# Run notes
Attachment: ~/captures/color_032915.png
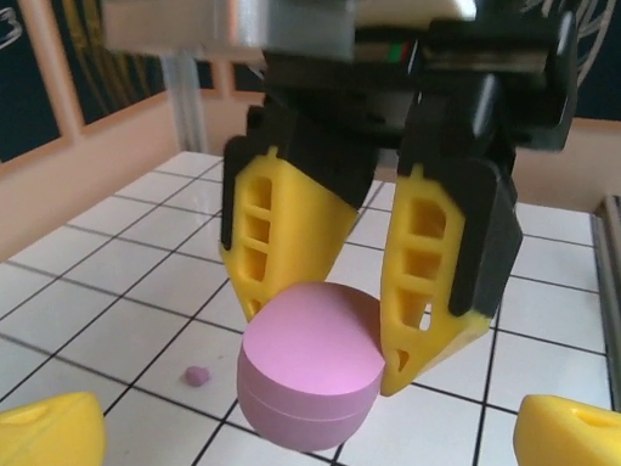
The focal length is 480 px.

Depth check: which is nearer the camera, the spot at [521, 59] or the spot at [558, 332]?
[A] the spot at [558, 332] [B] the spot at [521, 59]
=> B
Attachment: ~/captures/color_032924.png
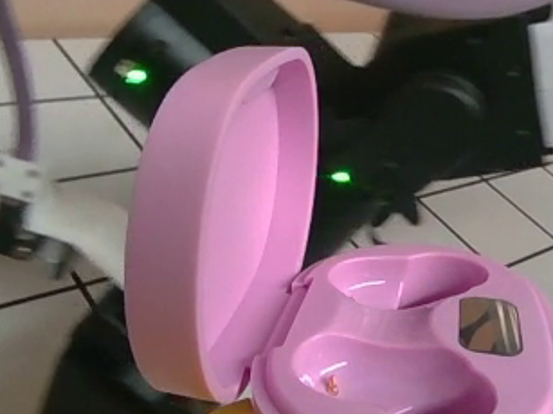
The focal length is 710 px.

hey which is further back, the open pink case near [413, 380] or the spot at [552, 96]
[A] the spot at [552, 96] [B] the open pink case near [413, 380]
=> A
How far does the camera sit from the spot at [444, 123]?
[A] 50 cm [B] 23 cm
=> B
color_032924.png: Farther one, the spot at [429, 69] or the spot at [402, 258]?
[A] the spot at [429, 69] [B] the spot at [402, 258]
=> A
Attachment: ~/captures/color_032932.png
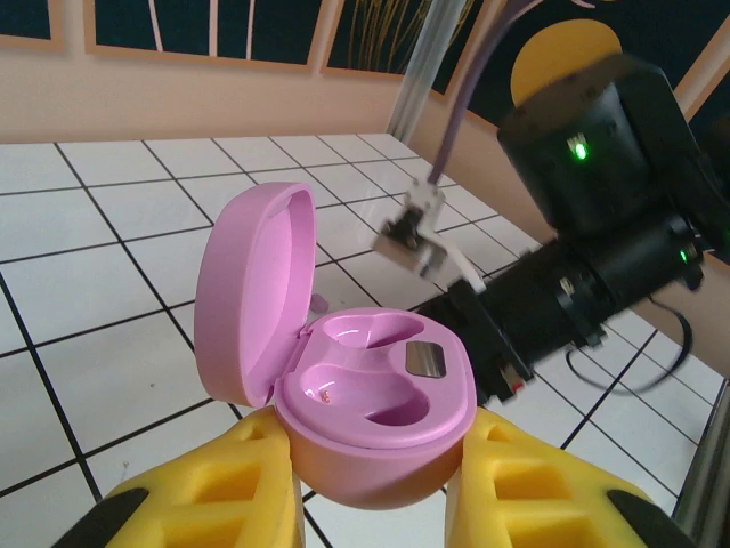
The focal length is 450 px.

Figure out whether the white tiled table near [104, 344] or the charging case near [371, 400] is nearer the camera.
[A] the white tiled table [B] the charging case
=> B
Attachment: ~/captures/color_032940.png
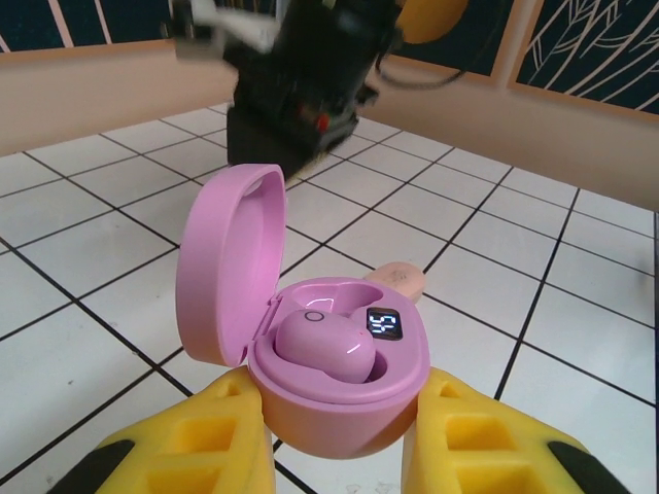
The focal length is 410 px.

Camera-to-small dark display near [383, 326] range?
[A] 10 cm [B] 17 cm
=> A
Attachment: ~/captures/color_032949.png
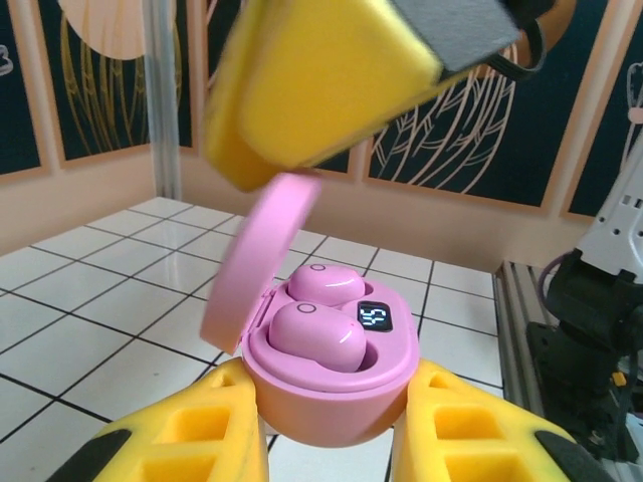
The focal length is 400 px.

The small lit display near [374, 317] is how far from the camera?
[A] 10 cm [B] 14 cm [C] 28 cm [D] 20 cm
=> A
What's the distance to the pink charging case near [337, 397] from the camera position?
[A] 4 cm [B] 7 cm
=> B
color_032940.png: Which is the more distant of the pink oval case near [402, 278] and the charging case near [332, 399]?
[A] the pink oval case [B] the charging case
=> A
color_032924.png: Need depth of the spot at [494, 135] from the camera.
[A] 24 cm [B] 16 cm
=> A
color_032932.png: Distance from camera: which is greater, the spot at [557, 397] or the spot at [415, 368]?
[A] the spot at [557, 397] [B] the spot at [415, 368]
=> A
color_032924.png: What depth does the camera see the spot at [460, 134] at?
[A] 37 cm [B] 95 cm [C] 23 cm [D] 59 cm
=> C
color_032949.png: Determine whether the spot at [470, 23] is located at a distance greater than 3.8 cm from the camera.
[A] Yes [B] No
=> A
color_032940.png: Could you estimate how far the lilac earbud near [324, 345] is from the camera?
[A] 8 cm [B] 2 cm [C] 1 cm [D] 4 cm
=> A
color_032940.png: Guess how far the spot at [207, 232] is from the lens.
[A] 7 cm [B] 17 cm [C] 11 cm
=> A
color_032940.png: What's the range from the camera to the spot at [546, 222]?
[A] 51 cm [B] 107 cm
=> A
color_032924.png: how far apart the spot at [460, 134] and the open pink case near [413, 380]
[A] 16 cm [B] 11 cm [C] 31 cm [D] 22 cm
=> A
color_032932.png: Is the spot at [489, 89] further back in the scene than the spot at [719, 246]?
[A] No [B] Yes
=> B
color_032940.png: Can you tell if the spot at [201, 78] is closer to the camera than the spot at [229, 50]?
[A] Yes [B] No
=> B
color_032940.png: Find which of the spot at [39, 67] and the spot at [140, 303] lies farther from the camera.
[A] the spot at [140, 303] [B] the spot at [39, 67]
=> B
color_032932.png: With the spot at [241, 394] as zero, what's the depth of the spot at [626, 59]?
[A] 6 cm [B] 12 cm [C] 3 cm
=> B
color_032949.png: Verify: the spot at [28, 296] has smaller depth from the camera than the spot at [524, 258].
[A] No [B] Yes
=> B
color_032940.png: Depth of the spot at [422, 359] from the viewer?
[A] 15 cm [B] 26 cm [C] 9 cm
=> C
